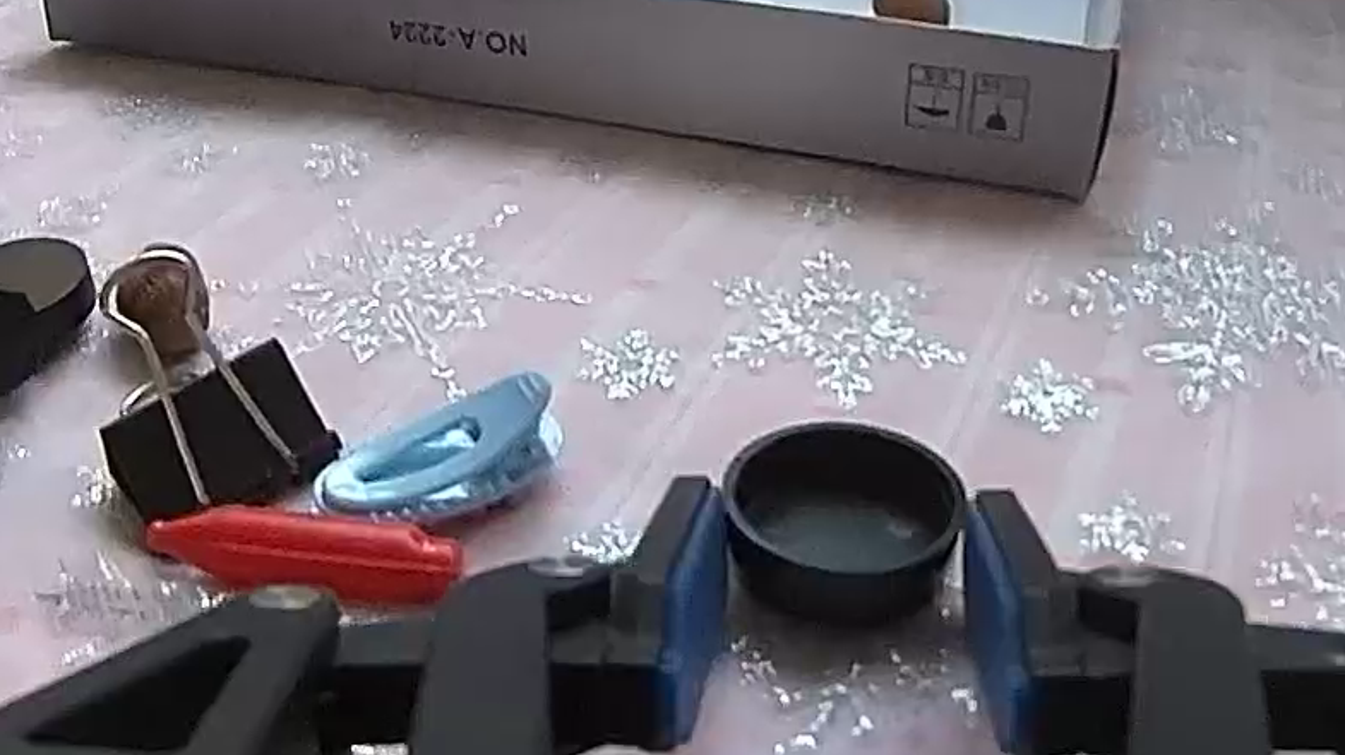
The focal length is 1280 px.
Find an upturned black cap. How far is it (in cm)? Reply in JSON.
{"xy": [845, 524], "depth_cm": 16.1}
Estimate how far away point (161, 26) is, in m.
0.31
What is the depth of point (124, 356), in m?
0.20
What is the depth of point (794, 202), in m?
0.27
